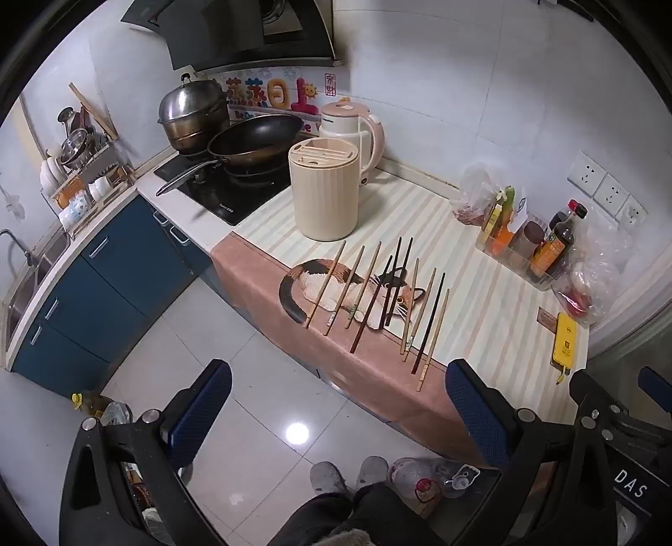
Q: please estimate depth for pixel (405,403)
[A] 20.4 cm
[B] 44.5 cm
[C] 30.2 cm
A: B
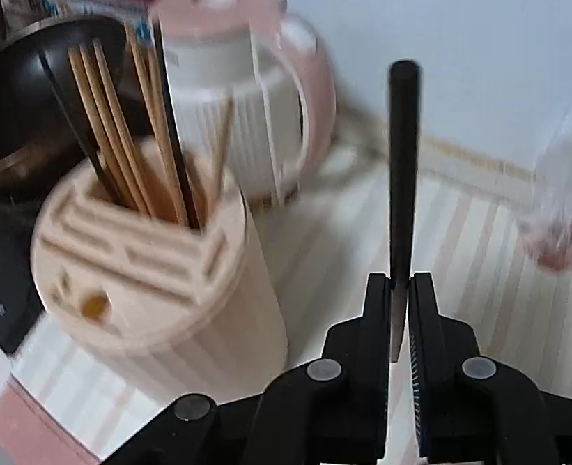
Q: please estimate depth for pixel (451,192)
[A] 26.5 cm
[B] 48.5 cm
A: B
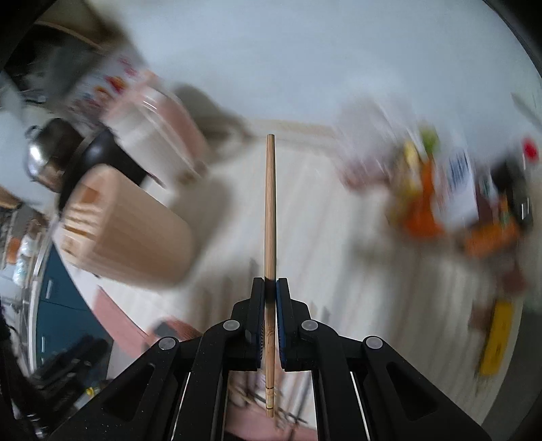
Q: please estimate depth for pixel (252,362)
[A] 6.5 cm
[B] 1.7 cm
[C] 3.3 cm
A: A
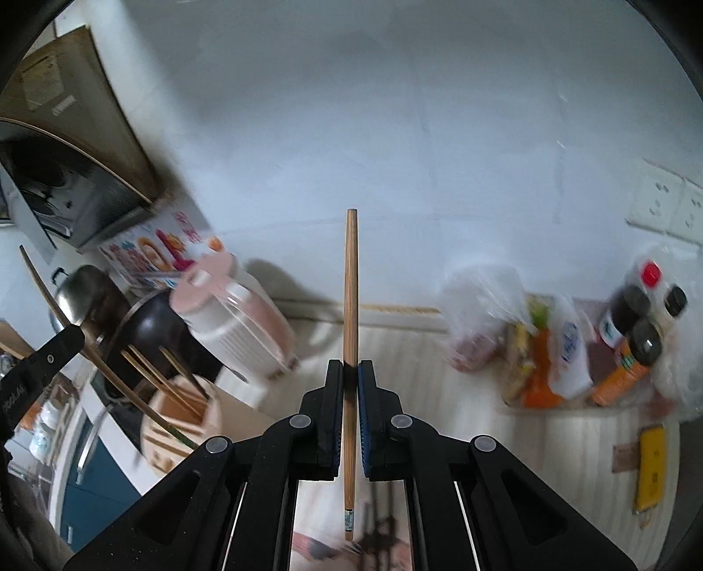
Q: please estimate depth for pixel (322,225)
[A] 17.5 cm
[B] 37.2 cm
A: B
